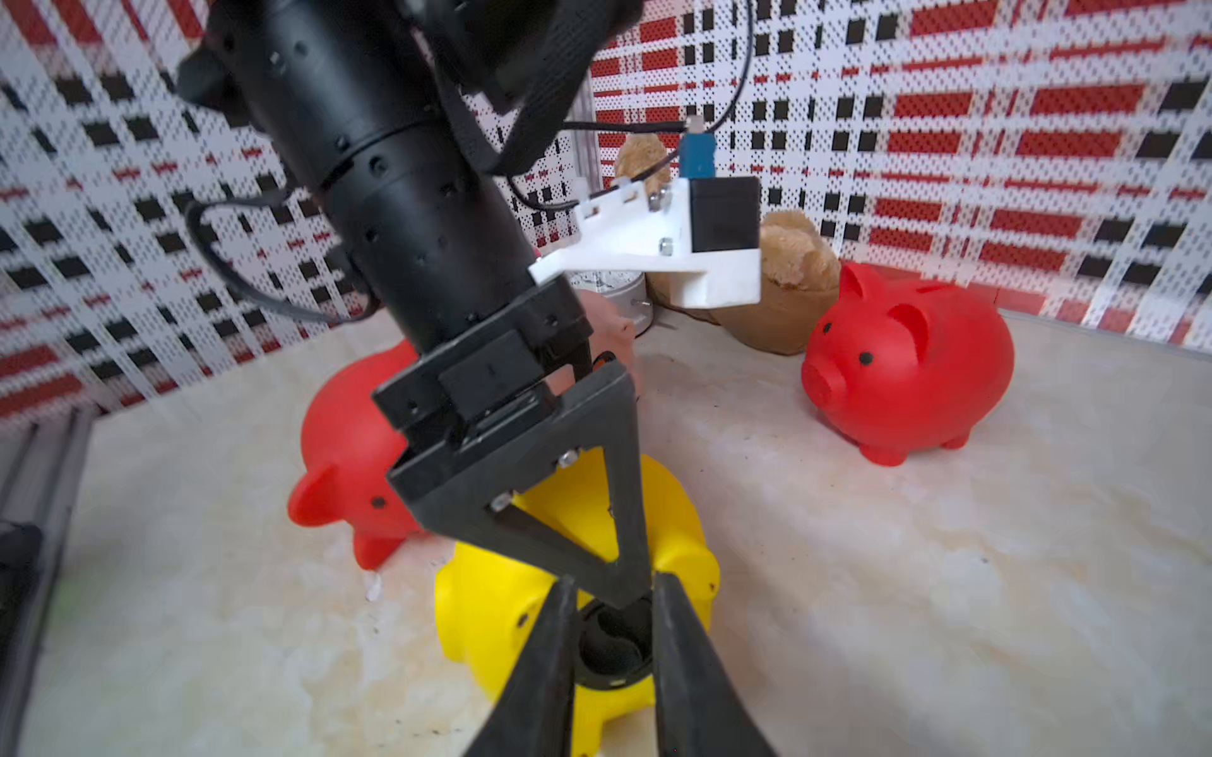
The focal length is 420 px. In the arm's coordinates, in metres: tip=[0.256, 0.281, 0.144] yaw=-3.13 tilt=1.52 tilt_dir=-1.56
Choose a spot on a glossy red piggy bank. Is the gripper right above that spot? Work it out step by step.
Glossy red piggy bank: at (906, 371)
Spot straight below the gripper: below the picture
Error right in the picture ≈ 0.166 m
Error up in the picture ≈ 0.154 m
Picture right, in the arm's axes = (cos(yaw), sin(yaw)) = (cos(-3.13), sin(-3.13)) = (-1.000, -0.012)
Picture up, in the arm's axes = (-sin(yaw), cos(yaw)) = (0.012, -1.000)
Move = error right × picture right + error up × picture up = 0.166 × (-1.000, -0.012) + 0.154 × (0.012, -1.000) = (-0.164, -0.156) m
Target = tip + move = (0.256, 0.281) + (-0.164, -0.156) = (0.092, 0.125) m
Length of the move = √((-0.164)² + (-0.156)²) = 0.226 m
Lined up (within 0.02 m)? 0.226 ≥ 0.02, so no
